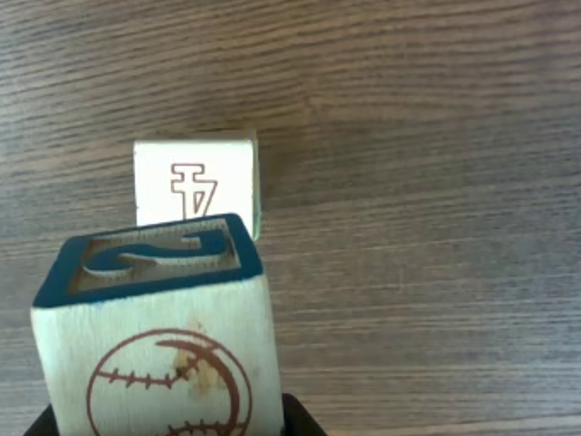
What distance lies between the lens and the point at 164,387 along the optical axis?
0.241 feet

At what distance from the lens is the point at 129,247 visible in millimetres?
89

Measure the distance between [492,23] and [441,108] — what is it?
0.03 metres

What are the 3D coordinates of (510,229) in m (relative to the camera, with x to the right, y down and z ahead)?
(0.074, 0.004, 0.209)

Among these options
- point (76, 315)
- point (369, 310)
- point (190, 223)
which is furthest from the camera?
point (369, 310)

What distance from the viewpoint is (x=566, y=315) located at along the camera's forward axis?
0.22 metres

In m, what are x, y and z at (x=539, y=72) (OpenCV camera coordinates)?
(0.077, -0.046, 0.194)

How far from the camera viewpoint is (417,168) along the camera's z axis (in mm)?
201

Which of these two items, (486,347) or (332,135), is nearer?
(332,135)

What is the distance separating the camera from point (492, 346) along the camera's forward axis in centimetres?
22.1

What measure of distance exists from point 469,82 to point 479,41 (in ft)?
0.04

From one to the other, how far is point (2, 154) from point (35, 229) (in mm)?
31

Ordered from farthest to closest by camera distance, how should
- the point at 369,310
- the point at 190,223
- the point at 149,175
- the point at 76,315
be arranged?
the point at 369,310 > the point at 149,175 > the point at 190,223 > the point at 76,315

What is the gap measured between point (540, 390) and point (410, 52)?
13.5cm

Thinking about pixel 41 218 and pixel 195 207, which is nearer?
pixel 195 207

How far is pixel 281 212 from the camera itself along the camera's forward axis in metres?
0.20

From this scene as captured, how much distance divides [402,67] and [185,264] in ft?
0.44

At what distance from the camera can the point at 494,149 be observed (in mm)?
200

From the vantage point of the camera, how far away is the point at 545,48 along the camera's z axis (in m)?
0.19

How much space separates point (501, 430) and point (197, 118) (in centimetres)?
16.6

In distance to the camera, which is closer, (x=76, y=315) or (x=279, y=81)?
(x=76, y=315)

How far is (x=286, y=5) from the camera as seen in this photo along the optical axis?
7.24 inches

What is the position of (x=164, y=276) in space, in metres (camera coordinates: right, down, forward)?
(-0.018, 0.008, 0.076)
